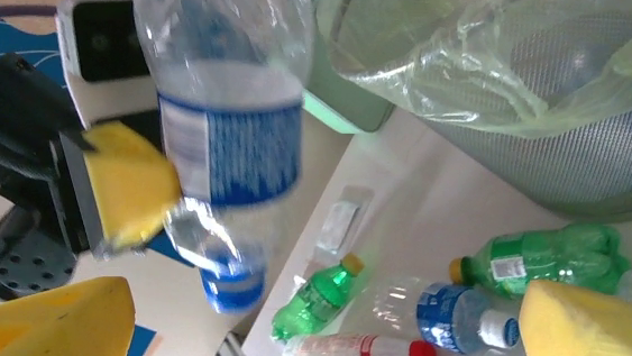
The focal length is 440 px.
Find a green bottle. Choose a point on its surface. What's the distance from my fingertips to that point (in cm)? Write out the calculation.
Where the fingertips would meet: at (327, 300), depth ≈ 9.4 cm
Green bottle: at (576, 254), depth ≈ 36.7 cm
Forward = object depth − fingertip depth = 36.7 − 9.4 = 27.3 cm
Right of the fingertips ≈ 21.3 cm
Down from the fingertips ≈ 6.0 cm
Total distance = √(forward² + right² + down²) = √(27.3² + 21.3² + 6.0²) = 35.1 cm
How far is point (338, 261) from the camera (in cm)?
69.0
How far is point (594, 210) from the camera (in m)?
0.397
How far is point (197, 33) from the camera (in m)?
0.139
